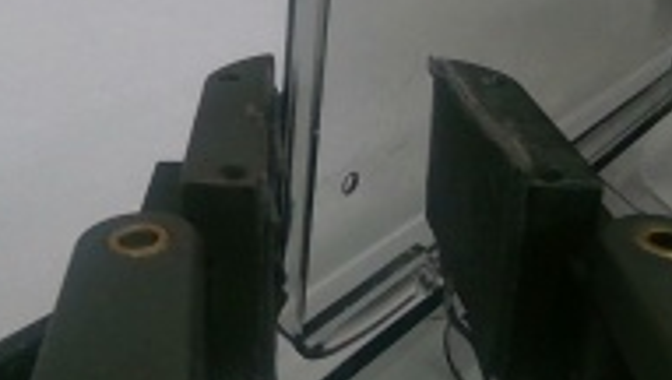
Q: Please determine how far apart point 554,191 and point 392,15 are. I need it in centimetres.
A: 3.4 cm.
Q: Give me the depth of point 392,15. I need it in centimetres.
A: 9.5 cm.
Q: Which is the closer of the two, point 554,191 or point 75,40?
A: Point 554,191.
